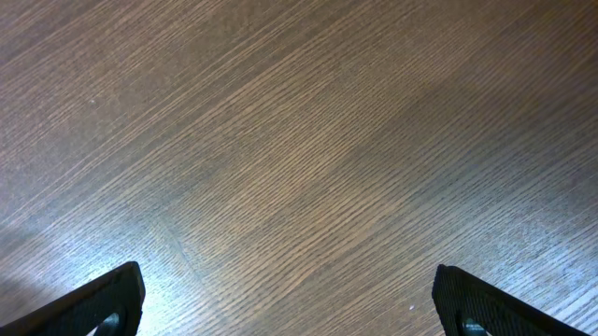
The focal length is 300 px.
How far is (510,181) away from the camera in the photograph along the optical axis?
21.1 centimetres

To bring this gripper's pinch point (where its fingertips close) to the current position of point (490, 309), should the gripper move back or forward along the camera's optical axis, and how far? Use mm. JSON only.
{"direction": "back", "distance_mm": 25}

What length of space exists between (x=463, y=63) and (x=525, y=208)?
0.112m

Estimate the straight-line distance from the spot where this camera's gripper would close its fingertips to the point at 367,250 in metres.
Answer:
0.132

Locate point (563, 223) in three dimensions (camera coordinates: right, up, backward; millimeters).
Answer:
(185, -39, -207)

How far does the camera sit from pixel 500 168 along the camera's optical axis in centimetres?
21.2

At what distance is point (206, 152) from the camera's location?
0.736ft

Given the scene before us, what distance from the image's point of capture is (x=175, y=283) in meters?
0.220

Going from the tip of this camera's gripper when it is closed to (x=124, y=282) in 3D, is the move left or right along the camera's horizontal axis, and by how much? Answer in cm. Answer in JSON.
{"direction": "left", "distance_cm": 4.7}

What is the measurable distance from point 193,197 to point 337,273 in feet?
0.387

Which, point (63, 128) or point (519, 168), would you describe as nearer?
point (519, 168)

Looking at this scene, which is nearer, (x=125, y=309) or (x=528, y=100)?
(x=125, y=309)

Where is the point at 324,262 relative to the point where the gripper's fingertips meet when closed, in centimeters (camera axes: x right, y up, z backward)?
(2.0, -3.3, -12.0)

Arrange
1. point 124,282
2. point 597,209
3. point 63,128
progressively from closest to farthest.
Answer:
point 124,282 < point 597,209 < point 63,128

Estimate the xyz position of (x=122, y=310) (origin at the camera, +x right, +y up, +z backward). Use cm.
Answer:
(-4.8, -3.9, -8.2)

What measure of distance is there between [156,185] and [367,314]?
0.586 feet

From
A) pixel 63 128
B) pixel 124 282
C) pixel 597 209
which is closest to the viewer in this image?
pixel 124 282

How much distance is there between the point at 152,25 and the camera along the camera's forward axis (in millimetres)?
232

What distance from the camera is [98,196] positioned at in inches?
8.95

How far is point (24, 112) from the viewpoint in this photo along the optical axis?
23.4 centimetres

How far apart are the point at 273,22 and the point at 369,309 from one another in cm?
22.0

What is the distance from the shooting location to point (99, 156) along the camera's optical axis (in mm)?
229

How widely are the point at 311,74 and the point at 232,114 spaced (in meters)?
0.066

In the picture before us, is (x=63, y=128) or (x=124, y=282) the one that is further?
(x=63, y=128)

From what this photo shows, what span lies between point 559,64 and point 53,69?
1.239 ft

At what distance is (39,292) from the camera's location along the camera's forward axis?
0.226 meters

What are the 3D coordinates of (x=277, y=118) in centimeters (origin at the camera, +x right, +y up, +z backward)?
(-1.4, 3.6, -22.3)
